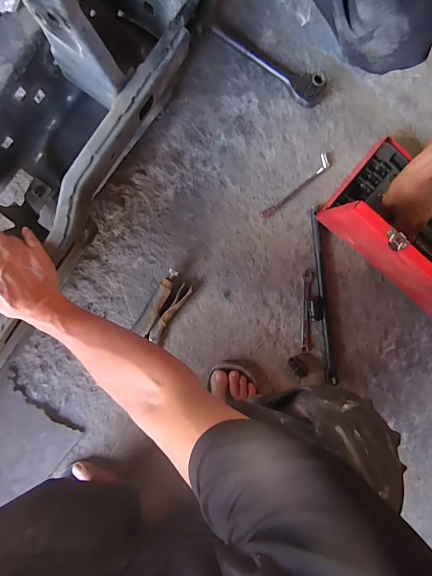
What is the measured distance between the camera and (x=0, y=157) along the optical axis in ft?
1.826

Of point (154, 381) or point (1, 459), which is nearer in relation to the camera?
point (154, 381)

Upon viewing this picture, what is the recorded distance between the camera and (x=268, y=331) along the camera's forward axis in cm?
66.9

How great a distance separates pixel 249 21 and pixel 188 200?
35.5 centimetres

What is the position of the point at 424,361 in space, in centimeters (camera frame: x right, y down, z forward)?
(43.3, 15.3, 70.7)

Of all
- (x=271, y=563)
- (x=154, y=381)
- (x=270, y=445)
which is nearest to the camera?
(x=271, y=563)

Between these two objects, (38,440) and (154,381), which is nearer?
(154,381)

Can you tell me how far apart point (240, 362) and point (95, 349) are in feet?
1.095

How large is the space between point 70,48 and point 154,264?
34.3 cm

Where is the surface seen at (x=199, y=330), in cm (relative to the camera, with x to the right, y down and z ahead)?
(-3.2, 8.2, 65.9)

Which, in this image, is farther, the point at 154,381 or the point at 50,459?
the point at 50,459

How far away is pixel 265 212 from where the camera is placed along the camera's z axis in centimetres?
65.8

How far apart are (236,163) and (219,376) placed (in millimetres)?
406

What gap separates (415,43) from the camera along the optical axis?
40.1cm

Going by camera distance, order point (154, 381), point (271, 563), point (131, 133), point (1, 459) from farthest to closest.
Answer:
1. point (1, 459)
2. point (131, 133)
3. point (154, 381)
4. point (271, 563)

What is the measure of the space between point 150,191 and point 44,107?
0.705ft

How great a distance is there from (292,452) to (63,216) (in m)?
0.435

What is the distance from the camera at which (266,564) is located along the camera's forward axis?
204 mm

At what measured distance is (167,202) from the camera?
64.4cm

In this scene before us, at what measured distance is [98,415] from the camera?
650mm

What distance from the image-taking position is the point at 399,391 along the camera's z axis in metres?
0.705

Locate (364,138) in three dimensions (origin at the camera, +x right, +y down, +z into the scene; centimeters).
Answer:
(29.1, -29.2, 66.6)

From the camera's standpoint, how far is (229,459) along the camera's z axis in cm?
27.4
